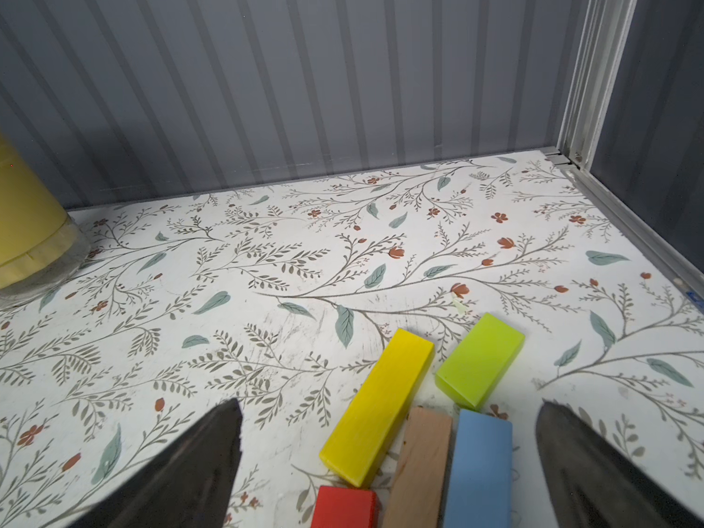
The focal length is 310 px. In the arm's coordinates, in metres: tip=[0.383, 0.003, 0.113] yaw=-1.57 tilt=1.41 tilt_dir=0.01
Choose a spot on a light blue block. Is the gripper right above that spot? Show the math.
Light blue block: pixel (477, 507)
Going straight down, the gripper lands at: (410, 520)
Gap right in the picture ≈ 0.031 m
Gap up in the picture ≈ 0.004 m
Picture right, in the arm's axes = (cos(yaw), sin(yaw)) = (cos(-1.57), sin(-1.57)) = (0.001, -1.000)
Picture up, in the arm's axes = (-sin(yaw), cos(yaw)) = (1.000, 0.001)
Move = gap right * picture right + gap up * picture up = 0.031 * (0.001, -1.000) + 0.004 * (1.000, 0.001) = (0.004, -0.031) m
New position = tip + move = (0.383, 0.003) + (0.004, -0.031) = (0.387, -0.028) m
Length of the move = sqrt(0.004^2 + (-0.031)^2) = 0.031 m
Lined up (within 0.02 m)? 0.031 >= 0.02, so no
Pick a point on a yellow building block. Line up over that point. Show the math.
Yellow building block: pixel (352, 454)
Going straight down, the gripper lands at: (410, 520)
Gap right in the picture ≈ -0.031 m
Gap up in the picture ≈ 0.027 m
Picture right, in the arm's axes = (cos(yaw), sin(yaw)) = (cos(-1.57), sin(-1.57)) = (0.001, -1.000)
Picture up, in the arm's axes = (-sin(yaw), cos(yaw)) = (1.000, 0.001)
Move = gap right * picture right + gap up * picture up = -0.031 * (0.001, -1.000) + 0.027 * (1.000, 0.001) = (0.027, 0.031) m
New position = tip + move = (0.383, 0.003) + (0.027, 0.031) = (0.410, 0.034) m
Length of the move = sqrt(0.027^2 + 0.031^2) = 0.041 m
Lined up to begin with (within 0.02 m)? 0.041 >= 0.02, so no
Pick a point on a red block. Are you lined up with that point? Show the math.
Red block: pixel (346, 507)
Going straight down, the gripper lands at: (410, 520)
Gap right in the picture ≈ -0.031 m
Gap up in the picture ≈ 0.005 m
Picture right, in the arm's axes = (cos(yaw), sin(yaw)) = (cos(-1.57), sin(-1.57)) = (0.001, -1.000)
Picture up, in the arm's axes = (-sin(yaw), cos(yaw)) = (1.000, 0.001)
Move = gap right * picture right + gap up * picture up = -0.031 * (0.001, -1.000) + 0.005 * (1.000, 0.001) = (0.005, 0.031) m
New position = tip + move = (0.383, 0.003) + (0.005, 0.031) = (0.388, 0.034) m
Length of the move = sqrt(0.005^2 + 0.031^2) = 0.031 m
Lined up (within 0.02 m)? 0.031 >= 0.02, so no
